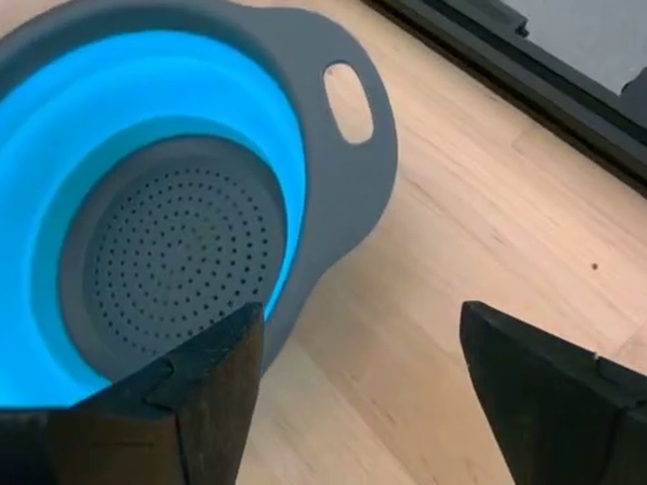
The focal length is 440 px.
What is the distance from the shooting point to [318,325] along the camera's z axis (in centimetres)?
21.8

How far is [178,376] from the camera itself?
0.218 feet

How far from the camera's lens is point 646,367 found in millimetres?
181

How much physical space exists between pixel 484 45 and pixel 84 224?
0.789ft

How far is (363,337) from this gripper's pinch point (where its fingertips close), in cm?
10.6

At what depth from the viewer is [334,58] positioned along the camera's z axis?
167 millimetres

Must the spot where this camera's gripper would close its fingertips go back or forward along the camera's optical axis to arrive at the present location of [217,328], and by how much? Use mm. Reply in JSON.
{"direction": "back", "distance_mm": 21}

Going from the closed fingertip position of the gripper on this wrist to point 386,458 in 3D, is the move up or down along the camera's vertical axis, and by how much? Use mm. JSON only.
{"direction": "down", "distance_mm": 77}

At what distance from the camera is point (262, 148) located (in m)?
0.23

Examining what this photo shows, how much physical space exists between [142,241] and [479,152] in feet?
0.62

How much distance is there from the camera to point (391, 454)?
193mm

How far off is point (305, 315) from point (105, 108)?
0.15 meters

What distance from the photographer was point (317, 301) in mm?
222

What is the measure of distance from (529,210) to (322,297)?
109 millimetres

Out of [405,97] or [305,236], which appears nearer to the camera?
[305,236]

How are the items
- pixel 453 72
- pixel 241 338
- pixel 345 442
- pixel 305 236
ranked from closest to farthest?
pixel 241 338
pixel 305 236
pixel 345 442
pixel 453 72

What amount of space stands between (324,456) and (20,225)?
18.9 cm

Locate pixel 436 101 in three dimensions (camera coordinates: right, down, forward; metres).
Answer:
(0.062, -0.078, 0.240)

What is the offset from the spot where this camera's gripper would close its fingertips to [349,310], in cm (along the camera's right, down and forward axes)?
(0.4, 1.5, 10.7)

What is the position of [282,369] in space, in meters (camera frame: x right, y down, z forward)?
(-0.020, 0.063, 0.215)

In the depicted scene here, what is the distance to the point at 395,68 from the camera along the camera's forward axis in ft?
0.83

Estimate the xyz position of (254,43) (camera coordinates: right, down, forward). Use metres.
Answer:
(-0.029, -0.082, 0.180)

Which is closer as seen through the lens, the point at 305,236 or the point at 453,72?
the point at 305,236

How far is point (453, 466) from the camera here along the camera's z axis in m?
0.19

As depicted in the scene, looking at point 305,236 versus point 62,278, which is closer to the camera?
point 305,236

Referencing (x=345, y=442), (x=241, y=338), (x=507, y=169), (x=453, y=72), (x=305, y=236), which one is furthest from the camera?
(x=453, y=72)

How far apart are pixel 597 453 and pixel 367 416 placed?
0.489 feet
